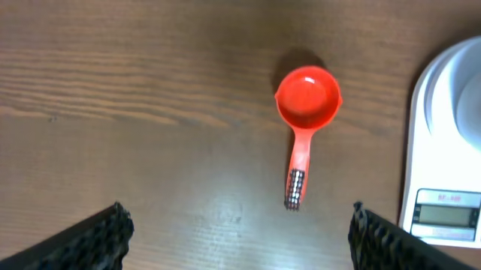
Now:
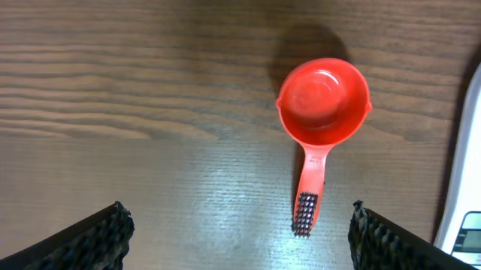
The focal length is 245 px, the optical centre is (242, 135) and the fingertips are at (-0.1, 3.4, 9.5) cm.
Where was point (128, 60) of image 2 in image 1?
[169, 66]
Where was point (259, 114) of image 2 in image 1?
[261, 109]
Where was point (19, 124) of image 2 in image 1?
[77, 108]
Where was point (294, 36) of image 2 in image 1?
[289, 56]
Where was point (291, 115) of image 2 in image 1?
[285, 106]
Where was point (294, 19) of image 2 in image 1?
[290, 45]
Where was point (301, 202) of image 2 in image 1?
[292, 177]
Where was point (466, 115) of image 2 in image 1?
[412, 116]
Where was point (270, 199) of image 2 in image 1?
[267, 176]
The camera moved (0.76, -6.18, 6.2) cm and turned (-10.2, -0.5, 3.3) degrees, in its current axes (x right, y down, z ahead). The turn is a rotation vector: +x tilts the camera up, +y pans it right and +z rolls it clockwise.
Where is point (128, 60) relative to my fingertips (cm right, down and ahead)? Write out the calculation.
Same point in image 1: (169, 66)
Lens distortion: small
With the camera's turn undone = (169, 66) rotated by (10.2, 0.5, -3.3) degrees = (161, 21)
Parallax in y = 21 - 60 = -39 px
Pixels from centre = 21 - 135 = -114 px
Depth = (focal length × move down - pixels from centre × move ahead) / parallax = (245 × (-6.18) - (-114) × 6.2) / (-39) = (-1514.1 - (-706.8)) / (-39) = -807.3 / (-39) = 20.7 cm
Right of the camera = (x - centre x) × depth / focal length = (128 - 242) × 20.7 / 245 = -9.6 cm
Down from the camera = (y - centre y) × depth / focal length = (60 - 135) × 20.7 / 245 = -6.3 cm
From the fingertips = (right, down, depth) - fingertips = (-9.6, -6.3, 20.7) - (-0.1, 3.4, 9.5) = (-9.5, -9.7, 11.2) cm
Would the fingertips close on that exact spot? no
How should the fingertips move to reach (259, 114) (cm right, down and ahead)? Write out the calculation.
Same point in image 1: (261, 109)
Lens distortion: small
With the camera's turn undone = (261, 109) rotated by (10.2, 0.5, -3.3) degrees = (261, 62)
Parallax in y = 62 - 114 = -52 px
Pixels from centre = 62 - 135 = -73 px
Depth = (focal length × move down - pixels from centre × move ahead) / parallax = (245 × (-6.18) - (-73) × 6.2) / (-52) = (-1514.1 - (-452.6)) / (-52) = -1061.5 / (-52) = 20.4 cm
Right of the camera = (x - centre x) × depth / focal length = (259 - 242) × 20.4 / 245 = 1.4 cm
Down from the camera = (y - centre y) × depth / focal length = (114 - 135) × 20.4 / 245 = -1.7 cm
From the fingertips = (right, down, depth) - fingertips = (1.4, -1.7, 20.4) - (-0.1, 3.4, 9.5) = (1.5, -5.1, 10.9) cm
Would the fingertips close on that exact spot? no
